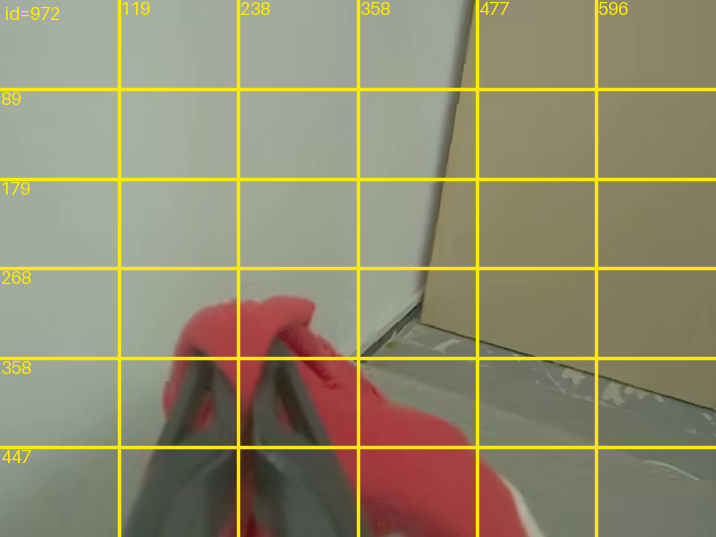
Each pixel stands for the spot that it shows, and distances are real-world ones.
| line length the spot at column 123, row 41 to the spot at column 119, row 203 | 151 millimeters |
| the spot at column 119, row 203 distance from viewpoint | 581 millimeters |
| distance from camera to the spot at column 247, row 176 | 770 millimeters |
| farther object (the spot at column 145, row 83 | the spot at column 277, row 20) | the spot at column 277, row 20 |
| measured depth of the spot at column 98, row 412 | 591 millimeters |
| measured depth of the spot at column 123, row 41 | 558 millimeters |
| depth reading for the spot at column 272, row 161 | 813 millimeters |
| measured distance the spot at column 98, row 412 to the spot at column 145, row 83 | 345 millimeters |
